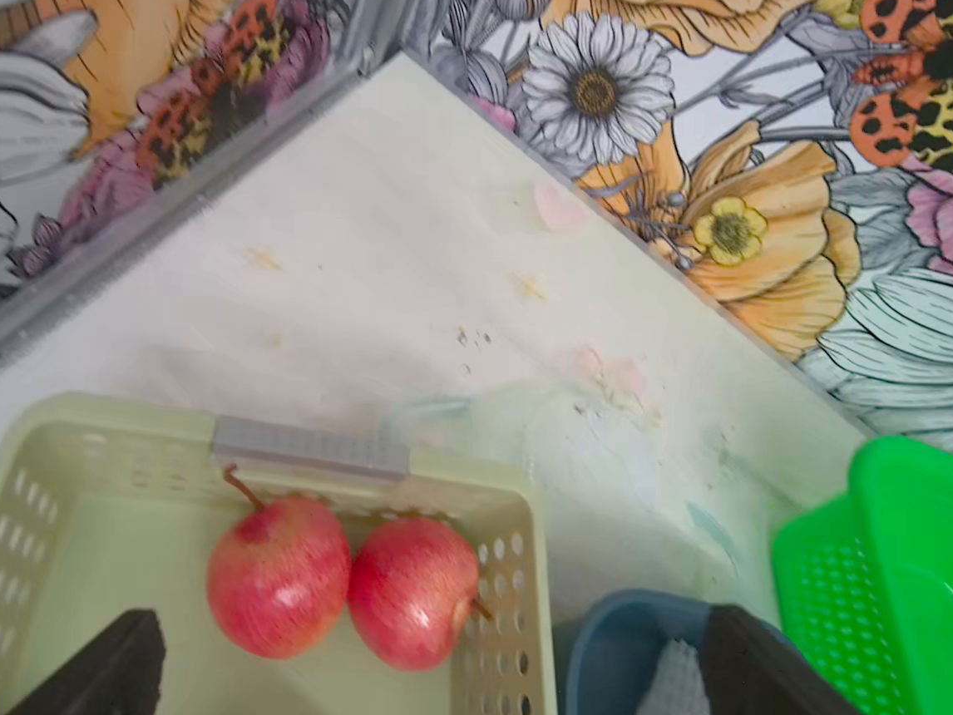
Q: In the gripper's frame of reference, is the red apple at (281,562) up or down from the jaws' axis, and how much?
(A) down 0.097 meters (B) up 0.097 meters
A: (A)
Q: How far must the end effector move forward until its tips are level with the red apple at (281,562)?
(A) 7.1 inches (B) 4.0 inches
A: (B)
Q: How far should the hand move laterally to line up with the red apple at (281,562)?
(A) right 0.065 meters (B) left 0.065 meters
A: (B)
